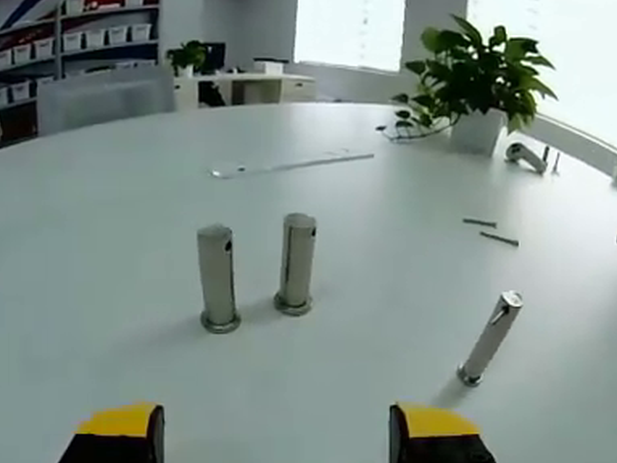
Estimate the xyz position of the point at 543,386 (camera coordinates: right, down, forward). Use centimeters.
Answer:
(16.4, 9.9, 17.4)

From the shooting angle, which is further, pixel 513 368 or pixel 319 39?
pixel 319 39

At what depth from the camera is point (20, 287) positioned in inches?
7.82

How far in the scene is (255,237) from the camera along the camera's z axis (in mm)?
303

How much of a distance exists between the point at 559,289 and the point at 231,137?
588 mm

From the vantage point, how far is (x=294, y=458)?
0.131 m

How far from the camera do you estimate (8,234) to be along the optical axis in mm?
264

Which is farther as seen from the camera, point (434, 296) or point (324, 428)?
point (434, 296)

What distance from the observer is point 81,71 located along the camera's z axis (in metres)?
3.670

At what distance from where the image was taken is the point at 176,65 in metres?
2.827

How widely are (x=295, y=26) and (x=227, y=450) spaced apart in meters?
4.682

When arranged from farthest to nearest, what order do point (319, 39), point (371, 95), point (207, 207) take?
1. point (319, 39)
2. point (371, 95)
3. point (207, 207)

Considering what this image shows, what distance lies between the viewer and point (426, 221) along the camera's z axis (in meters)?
0.373

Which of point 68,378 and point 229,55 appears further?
point 229,55

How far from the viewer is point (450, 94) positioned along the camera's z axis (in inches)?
29.46

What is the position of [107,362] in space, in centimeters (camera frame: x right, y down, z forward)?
(-11.5, 7.4, 16.1)

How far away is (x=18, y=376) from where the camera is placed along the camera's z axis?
133mm

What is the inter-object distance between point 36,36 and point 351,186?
535.2 centimetres

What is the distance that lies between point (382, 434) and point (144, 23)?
5496mm

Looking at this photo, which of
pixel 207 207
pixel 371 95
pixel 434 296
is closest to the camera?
pixel 434 296

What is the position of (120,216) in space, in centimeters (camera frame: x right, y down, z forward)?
(-19.4, -1.8, 31.5)

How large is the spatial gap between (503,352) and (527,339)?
3.4 cm

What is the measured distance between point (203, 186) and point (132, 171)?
0.422 ft
